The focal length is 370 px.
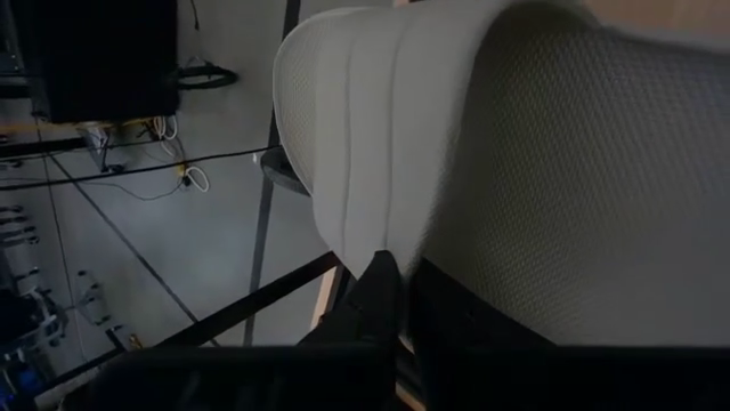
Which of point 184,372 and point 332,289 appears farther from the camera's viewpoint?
point 332,289

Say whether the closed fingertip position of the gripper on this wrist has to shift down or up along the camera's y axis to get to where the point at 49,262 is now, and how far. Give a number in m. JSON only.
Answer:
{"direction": "down", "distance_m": 0.562}

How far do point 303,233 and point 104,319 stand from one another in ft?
10.638

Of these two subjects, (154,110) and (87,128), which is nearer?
(154,110)

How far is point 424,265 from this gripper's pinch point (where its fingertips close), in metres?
0.015

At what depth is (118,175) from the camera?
2509 mm

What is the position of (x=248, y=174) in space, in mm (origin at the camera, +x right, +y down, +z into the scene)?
(-567, -169, 1758)

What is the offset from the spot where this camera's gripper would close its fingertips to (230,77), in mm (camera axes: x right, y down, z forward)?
(-612, -604, 1516)

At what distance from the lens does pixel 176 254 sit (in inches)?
95.66

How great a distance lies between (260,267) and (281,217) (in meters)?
0.367

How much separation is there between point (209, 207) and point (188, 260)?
0.536 meters

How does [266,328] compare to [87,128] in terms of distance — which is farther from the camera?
[87,128]

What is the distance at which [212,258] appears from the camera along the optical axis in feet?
7.116

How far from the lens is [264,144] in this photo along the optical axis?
1633 mm

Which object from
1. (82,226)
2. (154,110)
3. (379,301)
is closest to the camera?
(379,301)

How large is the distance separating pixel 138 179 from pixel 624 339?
9.405 ft

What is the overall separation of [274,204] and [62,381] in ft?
10.577

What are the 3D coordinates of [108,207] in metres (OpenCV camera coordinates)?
(-2.063, -0.019, 2.924)

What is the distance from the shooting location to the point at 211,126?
1.826m

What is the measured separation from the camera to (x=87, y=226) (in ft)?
10.667

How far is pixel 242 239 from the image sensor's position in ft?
6.342

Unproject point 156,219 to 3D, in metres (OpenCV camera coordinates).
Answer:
(-1.414, 0.068, 2.468)

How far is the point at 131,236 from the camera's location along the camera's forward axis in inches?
110.79

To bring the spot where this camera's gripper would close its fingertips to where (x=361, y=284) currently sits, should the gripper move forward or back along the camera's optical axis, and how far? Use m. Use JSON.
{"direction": "back", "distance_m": 0.027}

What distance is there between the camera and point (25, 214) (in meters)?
4.045

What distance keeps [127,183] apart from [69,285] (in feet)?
7.383

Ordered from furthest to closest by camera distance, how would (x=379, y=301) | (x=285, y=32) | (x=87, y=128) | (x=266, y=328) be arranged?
1. (x=87, y=128)
2. (x=266, y=328)
3. (x=285, y=32)
4. (x=379, y=301)
